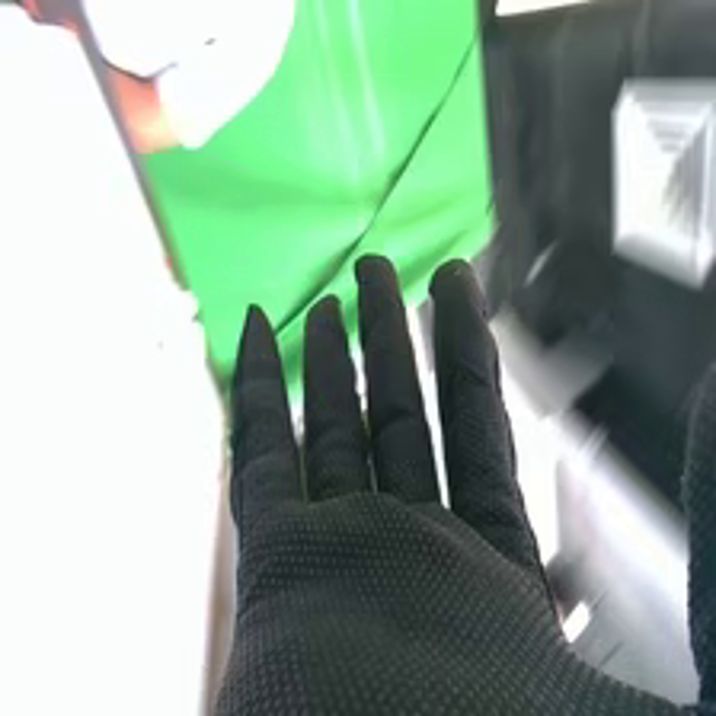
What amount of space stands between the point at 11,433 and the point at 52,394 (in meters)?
0.03

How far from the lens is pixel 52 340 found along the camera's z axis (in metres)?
0.24

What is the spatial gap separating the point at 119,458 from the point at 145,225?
0.21 m

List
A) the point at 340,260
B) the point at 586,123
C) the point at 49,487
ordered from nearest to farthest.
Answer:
the point at 49,487 → the point at 340,260 → the point at 586,123

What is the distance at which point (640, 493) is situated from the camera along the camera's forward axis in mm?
2623

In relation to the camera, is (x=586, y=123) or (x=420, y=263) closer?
(x=420, y=263)

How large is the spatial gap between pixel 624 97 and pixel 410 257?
1.31 m

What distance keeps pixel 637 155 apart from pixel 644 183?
0.09 m

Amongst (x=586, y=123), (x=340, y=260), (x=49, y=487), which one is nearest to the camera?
(x=49, y=487)

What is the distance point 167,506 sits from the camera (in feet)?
1.04

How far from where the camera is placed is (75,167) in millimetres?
309

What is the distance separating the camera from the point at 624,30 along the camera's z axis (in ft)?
5.79

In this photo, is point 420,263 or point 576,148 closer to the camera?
point 420,263

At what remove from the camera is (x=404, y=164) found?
4.495 feet

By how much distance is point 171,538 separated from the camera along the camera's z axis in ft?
1.01

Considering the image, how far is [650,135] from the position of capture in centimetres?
177.0

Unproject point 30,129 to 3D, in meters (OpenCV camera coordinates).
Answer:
(-0.246, -0.094, 0.266)

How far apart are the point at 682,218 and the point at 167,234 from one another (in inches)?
89.28

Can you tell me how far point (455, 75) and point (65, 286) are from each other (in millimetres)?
1370

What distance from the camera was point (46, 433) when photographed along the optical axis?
0.21 metres

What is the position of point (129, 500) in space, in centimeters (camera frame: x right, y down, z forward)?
(-17.5, 6.1, 27.0)

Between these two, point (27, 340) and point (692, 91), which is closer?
point (27, 340)

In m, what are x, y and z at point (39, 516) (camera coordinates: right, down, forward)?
(-0.178, 0.050, 0.198)
